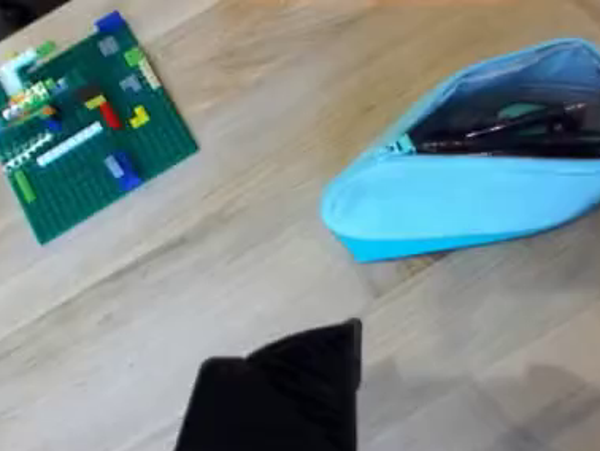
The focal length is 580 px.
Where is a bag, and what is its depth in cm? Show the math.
Pixel: (456, 185)
Edges: (441, 85), (509, 237)
Span in pixels = √((509 - 441)² + (237 - 85)²) = 167 px
Real span ≈ 12.2 cm
Distance from the camera = focal length · real span / span in pixels = 580 · 12.2 / 167 = 42.4 cm
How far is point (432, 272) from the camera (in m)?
0.46
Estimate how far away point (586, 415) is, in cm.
42.7
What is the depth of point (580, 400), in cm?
42.9
